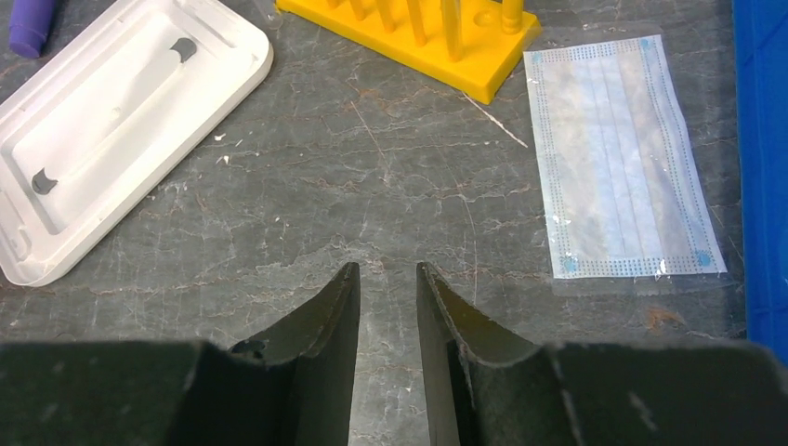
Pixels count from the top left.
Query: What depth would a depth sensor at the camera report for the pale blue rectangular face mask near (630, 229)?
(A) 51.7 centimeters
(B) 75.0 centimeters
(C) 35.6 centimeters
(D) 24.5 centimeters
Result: (D)
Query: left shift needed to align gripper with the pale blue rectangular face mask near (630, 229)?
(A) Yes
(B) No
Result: (B)
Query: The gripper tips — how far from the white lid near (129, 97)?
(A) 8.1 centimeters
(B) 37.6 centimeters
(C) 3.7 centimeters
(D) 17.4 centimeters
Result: (B)
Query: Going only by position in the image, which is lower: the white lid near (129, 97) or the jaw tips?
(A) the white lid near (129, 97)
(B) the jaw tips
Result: (B)
